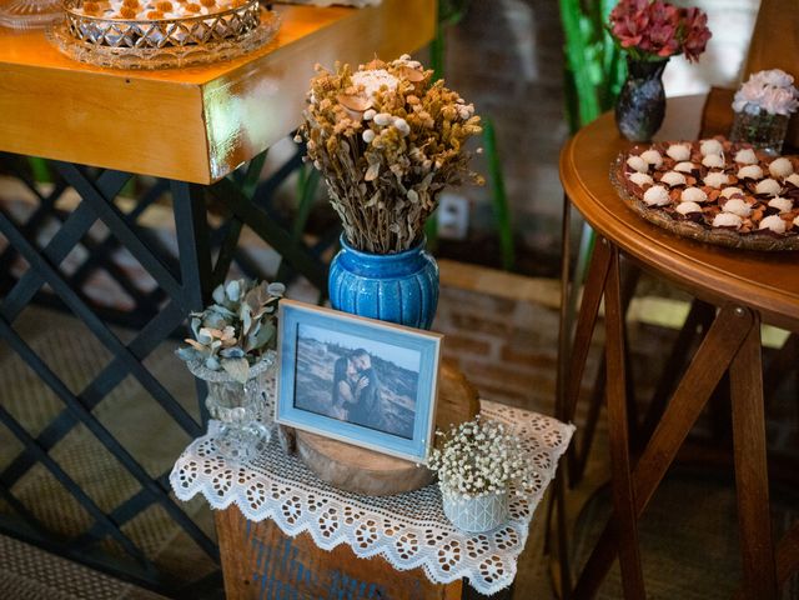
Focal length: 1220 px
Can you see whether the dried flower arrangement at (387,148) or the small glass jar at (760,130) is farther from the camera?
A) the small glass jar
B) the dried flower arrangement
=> A) the small glass jar
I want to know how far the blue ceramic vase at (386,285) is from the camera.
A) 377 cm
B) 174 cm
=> B) 174 cm
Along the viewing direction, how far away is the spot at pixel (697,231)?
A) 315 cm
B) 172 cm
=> B) 172 cm
